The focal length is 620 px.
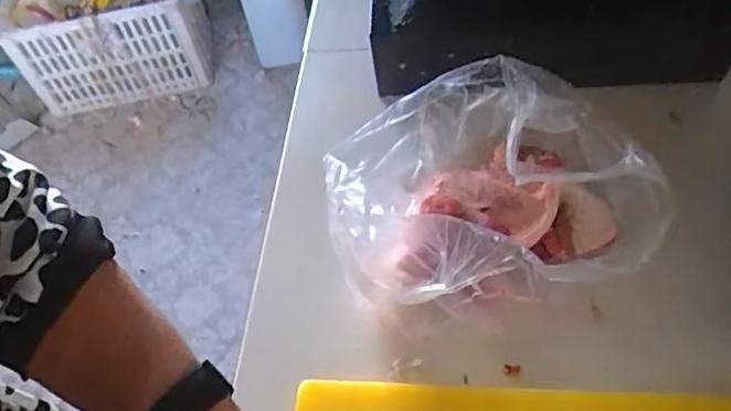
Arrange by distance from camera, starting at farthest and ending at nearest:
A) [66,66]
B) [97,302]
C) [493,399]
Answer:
1. [66,66]
2. [493,399]
3. [97,302]

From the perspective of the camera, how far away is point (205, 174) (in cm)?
176.1

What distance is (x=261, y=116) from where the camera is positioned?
1.758 metres

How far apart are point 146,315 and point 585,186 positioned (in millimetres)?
352

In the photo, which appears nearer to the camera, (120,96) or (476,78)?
(476,78)

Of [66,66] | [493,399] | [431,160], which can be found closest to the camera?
[493,399]

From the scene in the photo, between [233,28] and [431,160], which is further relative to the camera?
[233,28]

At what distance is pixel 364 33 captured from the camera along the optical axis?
26.45 inches

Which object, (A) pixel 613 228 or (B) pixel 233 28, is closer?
(A) pixel 613 228

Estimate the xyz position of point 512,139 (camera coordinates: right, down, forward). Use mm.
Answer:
(113, -50, 473)

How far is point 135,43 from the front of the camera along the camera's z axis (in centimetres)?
173.7

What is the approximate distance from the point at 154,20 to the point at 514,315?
59.97 inches

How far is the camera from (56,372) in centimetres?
33.1

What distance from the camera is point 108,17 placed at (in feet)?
5.488

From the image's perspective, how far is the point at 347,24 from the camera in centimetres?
68.6

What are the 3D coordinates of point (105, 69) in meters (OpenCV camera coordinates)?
(-0.755, -0.396, 1.788)

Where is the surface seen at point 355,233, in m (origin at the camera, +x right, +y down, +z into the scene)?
(-0.008, 0.021, 0.470)

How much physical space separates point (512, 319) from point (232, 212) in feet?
3.904

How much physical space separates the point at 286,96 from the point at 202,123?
0.274m

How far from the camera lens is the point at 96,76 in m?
1.809

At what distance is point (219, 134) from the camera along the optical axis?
1742 millimetres

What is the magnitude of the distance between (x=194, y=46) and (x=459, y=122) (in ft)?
4.585

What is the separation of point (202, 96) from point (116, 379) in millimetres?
1643
